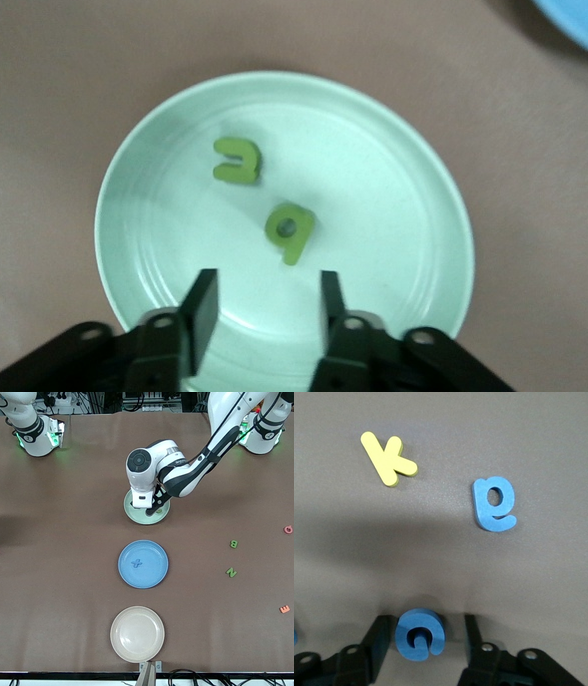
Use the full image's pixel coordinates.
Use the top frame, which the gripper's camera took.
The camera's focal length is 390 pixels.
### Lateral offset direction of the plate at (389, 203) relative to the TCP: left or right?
right

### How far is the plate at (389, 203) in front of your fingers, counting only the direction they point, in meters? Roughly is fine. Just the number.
0.04

